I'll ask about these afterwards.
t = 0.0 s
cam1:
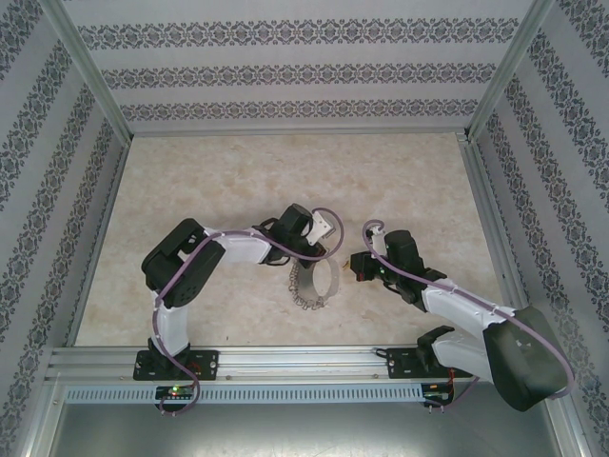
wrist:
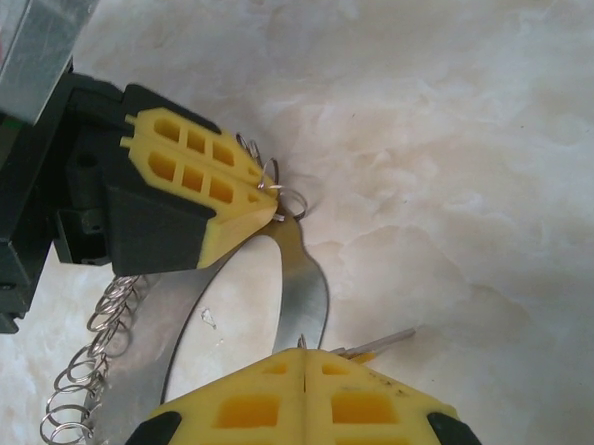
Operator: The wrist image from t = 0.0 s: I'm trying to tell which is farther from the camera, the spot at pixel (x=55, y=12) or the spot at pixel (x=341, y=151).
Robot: The spot at pixel (x=341, y=151).
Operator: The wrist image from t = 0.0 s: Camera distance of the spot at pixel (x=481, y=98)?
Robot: 14.8 cm.
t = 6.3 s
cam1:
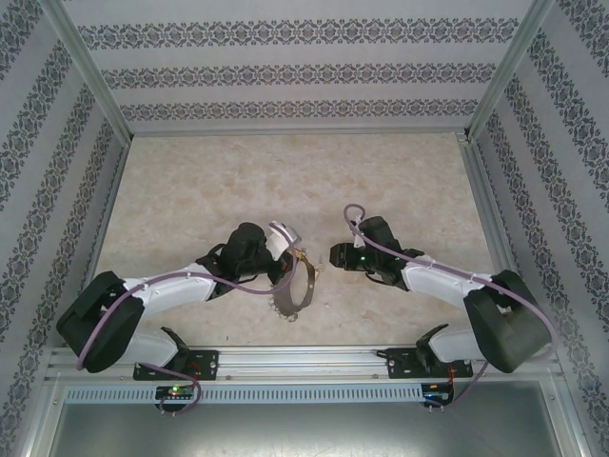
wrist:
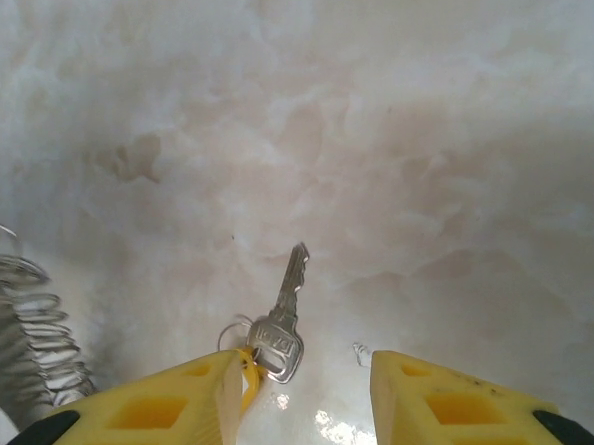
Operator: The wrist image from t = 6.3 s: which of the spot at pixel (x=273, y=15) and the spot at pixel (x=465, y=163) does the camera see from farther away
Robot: The spot at pixel (x=273, y=15).
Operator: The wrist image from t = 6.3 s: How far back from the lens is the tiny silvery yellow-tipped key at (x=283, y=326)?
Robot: 15.5 cm.
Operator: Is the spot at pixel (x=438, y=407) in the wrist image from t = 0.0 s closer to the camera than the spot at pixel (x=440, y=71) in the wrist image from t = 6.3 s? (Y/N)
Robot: Y.
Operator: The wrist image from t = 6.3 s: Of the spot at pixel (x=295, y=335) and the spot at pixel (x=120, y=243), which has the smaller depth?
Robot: The spot at pixel (x=295, y=335).
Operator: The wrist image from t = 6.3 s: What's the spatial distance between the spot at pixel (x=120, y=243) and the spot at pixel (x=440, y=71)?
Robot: 18.1 cm.
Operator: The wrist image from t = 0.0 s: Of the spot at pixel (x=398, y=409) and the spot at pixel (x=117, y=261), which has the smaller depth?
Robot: The spot at pixel (x=398, y=409).
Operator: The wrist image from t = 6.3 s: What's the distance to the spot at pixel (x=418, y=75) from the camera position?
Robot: 13.6 cm.
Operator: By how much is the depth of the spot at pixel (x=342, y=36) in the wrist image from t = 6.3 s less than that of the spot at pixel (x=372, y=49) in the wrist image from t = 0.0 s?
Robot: 2.7 cm.
